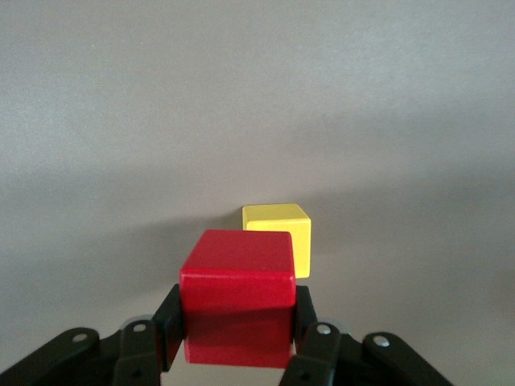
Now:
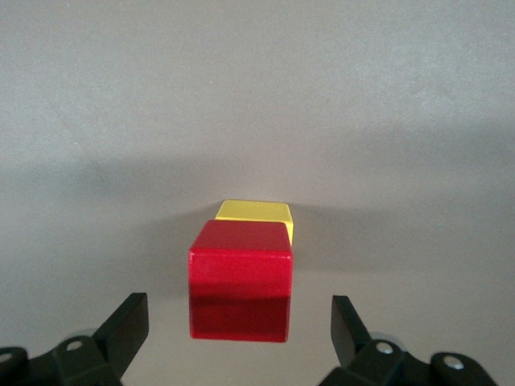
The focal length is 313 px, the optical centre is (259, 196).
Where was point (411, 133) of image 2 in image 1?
[392, 136]
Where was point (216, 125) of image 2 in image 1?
[232, 142]
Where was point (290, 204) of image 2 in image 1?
[302, 203]
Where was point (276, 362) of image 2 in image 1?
hidden
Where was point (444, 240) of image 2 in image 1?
[423, 220]
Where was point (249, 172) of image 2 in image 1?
[263, 180]
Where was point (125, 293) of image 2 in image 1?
[157, 299]
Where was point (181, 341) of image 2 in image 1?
hidden
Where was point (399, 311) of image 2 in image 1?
[393, 283]
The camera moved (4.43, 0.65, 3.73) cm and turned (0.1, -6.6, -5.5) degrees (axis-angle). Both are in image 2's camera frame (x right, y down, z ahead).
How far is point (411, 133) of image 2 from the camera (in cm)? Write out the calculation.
In image 1: (392, 136)
Lens distortion: small
With the camera's turn undone = (392, 136) rotated by (-0.1, 6.6, 5.5) degrees = (442, 149)
Shift in x = 442 - 411 = 31 px
Pixels from centre = 442 - 259 = 183 px
Depth = (focal length · move right - pixels from centre · move ahead) / shift = (313 · 4.43 - 183 · 3.73) / 31 = (1386.59 - 682.59) / 31 = 704 / 31 = 22.7 cm
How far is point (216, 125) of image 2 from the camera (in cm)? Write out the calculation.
In image 1: (232, 142)
Lens distortion: small
With the camera's turn undone = (232, 142) rotated by (-0.1, 6.6, 5.5) degrees = (273, 142)
Shift in x = 273 - 216 = 57 px
Pixels from centre = 273 - 259 = 14 px
Depth = (focal length · move right - pixels from centre · move ahead) / shift = (313 · 4.43 - 14 · 3.73) / 57 = (1386.59 - 52.22) / 57 = 1334.37 / 57 = 23.4 cm
